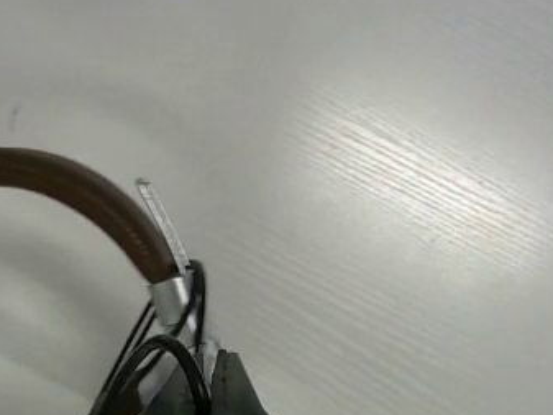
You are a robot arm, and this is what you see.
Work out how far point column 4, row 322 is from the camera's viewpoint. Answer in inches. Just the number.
13.8
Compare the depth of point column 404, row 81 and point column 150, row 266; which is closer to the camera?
point column 150, row 266
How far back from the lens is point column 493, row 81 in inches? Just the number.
15.3
